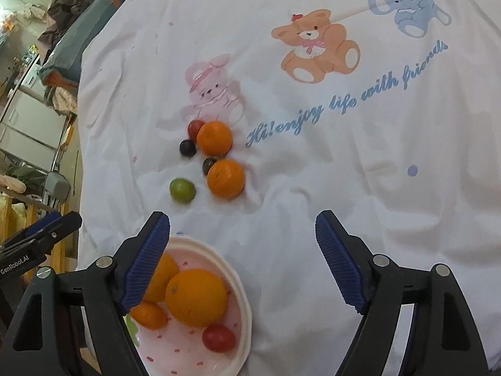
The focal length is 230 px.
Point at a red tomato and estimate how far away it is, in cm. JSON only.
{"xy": [218, 338], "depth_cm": 16.7}
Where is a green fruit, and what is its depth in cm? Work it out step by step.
Pixel: (182, 190)
Endpoints: (169, 184), (194, 197)
Size in pixels = sqrt((194 - 169)**2 + (197 - 184)**2) = 28 px
True size ~ 3.5 cm
Distance = focal length * true size / size in pixels = 230 * 3.5 / 28 = 28.8 cm
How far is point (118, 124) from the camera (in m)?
0.408
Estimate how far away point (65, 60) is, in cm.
42.4
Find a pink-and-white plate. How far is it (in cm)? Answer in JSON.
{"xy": [240, 315], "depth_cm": 19.1}
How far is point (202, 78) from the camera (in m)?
0.362
